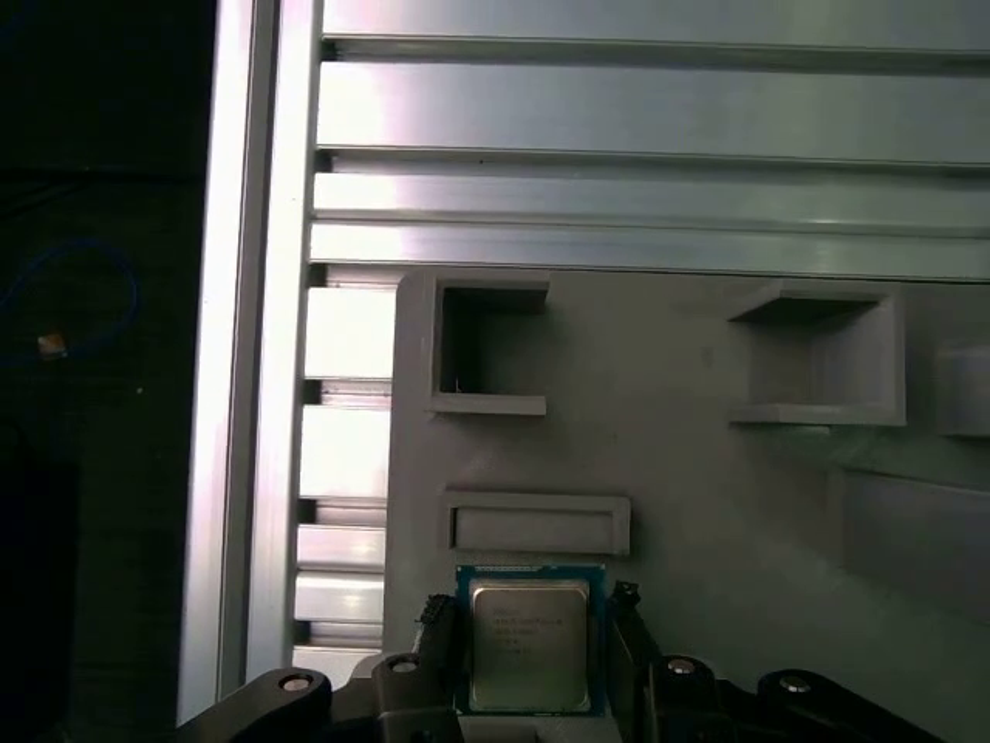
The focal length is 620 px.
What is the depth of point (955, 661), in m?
0.192
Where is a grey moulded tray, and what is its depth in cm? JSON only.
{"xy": [823, 339], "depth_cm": 18.7}
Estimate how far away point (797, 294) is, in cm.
16.5
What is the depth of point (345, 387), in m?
0.211
